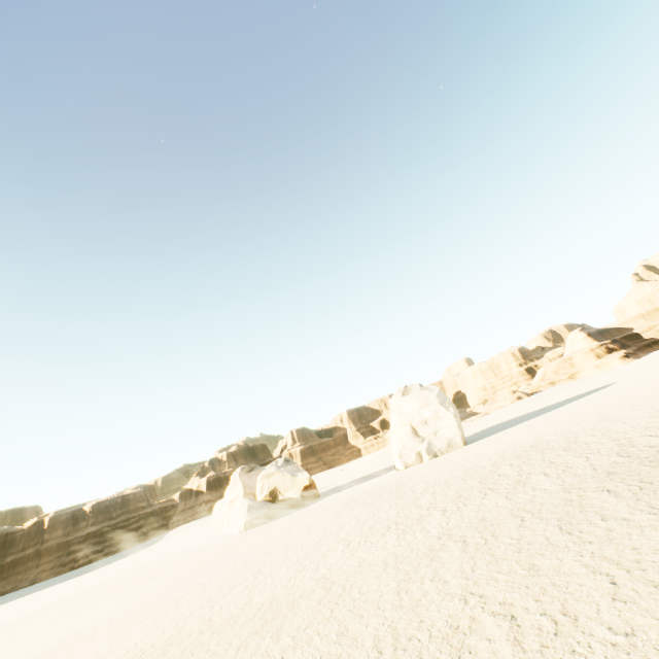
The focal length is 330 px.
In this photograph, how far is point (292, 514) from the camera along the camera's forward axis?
90.3ft

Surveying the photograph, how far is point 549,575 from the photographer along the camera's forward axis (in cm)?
556

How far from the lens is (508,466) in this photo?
14.7m

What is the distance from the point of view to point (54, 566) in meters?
68.4

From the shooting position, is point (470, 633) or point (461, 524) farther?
point (461, 524)

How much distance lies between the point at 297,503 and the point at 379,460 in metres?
26.3

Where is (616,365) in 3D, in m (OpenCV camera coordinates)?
(50.89, 6.30, 58.47)

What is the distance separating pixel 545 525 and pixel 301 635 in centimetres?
581

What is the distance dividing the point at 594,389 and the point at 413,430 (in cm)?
2104

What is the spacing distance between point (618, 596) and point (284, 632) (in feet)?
20.6

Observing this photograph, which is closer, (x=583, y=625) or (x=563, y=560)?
(x=583, y=625)

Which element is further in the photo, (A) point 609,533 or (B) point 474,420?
(B) point 474,420

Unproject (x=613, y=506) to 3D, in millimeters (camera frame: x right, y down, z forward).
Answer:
(6158, 3833, 7152)

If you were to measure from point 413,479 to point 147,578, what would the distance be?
19.7m

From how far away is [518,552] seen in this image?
22.1 feet

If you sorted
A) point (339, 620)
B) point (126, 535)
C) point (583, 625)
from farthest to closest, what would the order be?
point (126, 535) > point (339, 620) > point (583, 625)

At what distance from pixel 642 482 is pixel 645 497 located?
1.08m

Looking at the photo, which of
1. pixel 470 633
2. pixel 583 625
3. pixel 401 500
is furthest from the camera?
pixel 401 500

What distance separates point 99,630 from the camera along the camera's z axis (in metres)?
13.5

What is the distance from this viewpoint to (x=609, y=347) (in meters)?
63.2

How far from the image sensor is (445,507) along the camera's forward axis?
39.7 ft

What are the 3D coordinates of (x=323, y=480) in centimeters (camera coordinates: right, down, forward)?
(-105, 2790, 6094)

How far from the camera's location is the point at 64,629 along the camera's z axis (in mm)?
16344
